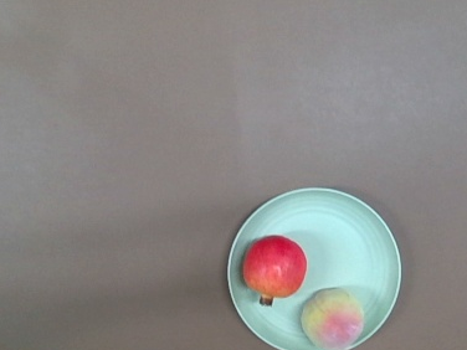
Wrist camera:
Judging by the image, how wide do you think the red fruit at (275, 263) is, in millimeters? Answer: Just about 76 mm.
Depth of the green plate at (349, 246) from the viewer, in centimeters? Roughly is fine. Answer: The camera is 63 cm from the green plate at (349, 246).
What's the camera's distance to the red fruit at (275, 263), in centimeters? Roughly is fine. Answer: Maybe 57 cm.
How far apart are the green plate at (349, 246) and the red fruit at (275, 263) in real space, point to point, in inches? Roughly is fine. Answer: Best guess: 5 in.
